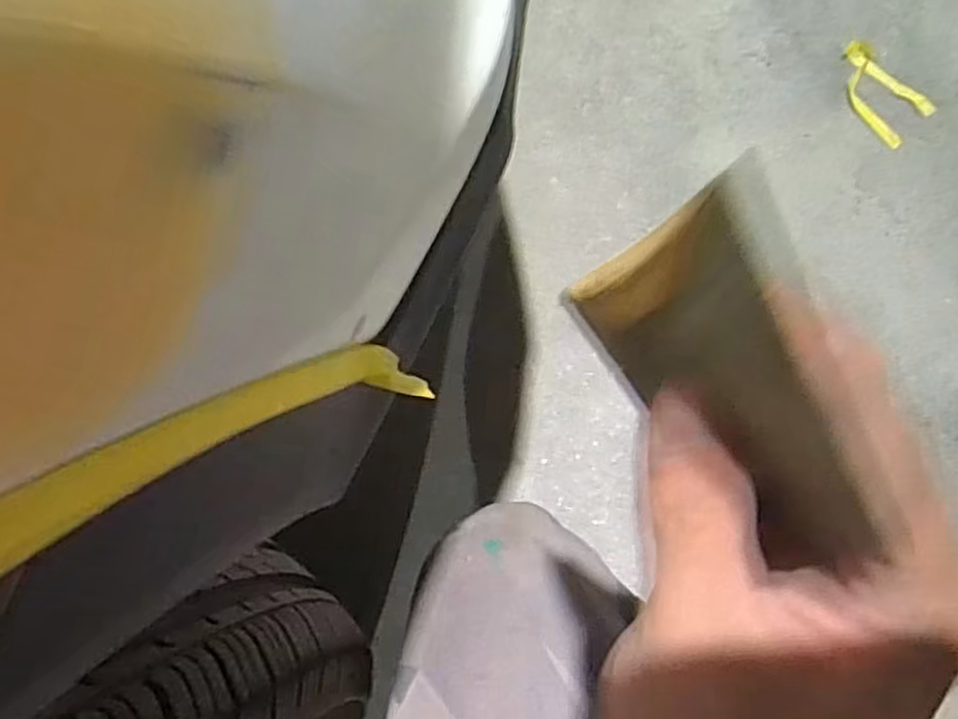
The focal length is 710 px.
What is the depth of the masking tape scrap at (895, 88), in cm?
60.4
